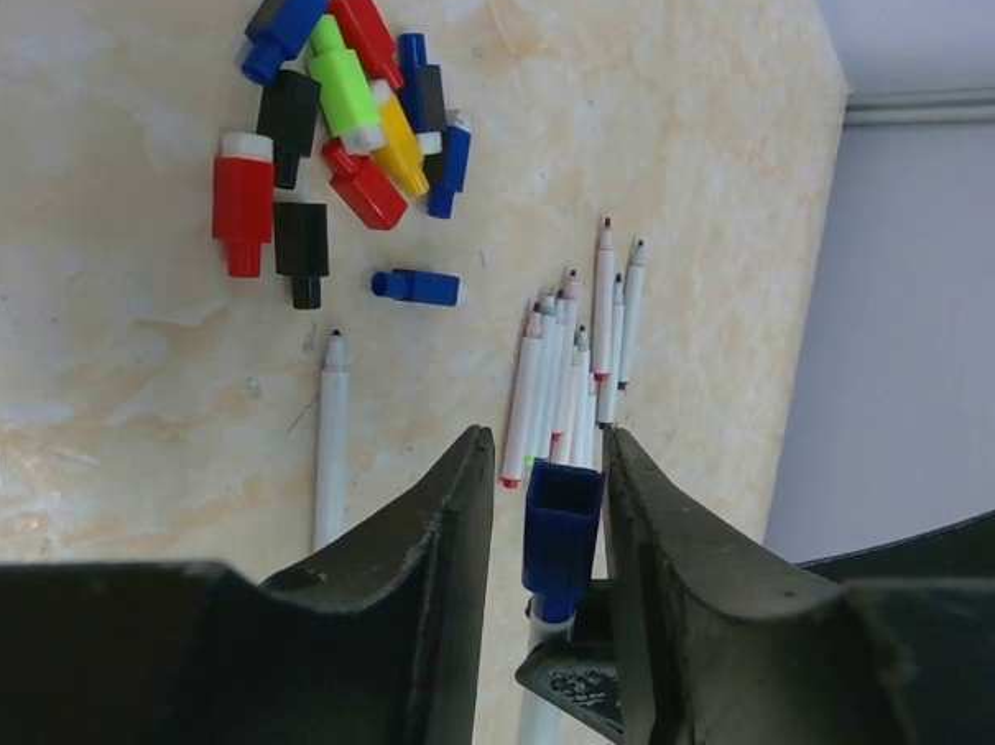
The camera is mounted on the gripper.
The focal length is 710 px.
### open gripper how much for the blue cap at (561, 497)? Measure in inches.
0.5 in

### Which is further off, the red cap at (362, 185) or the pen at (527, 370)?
The pen

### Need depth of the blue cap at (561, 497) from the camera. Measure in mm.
130 mm

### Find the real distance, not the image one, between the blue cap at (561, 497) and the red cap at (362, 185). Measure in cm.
14.5 cm

